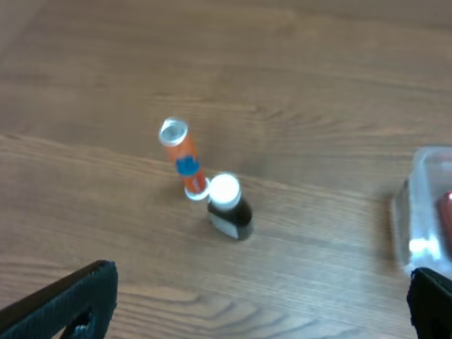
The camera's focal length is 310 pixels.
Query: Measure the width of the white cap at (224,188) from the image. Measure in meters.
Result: About 0.030 meters, judging by the image.
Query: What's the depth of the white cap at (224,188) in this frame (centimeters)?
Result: Estimated at 29.5 centimeters.
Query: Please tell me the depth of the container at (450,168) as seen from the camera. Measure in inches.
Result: 13.9 inches from the camera.
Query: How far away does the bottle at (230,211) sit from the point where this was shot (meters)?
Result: The camera is 0.312 meters from the bottle at (230,211).
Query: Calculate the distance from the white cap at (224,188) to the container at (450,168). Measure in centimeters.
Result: That's roughly 26.3 centimeters.
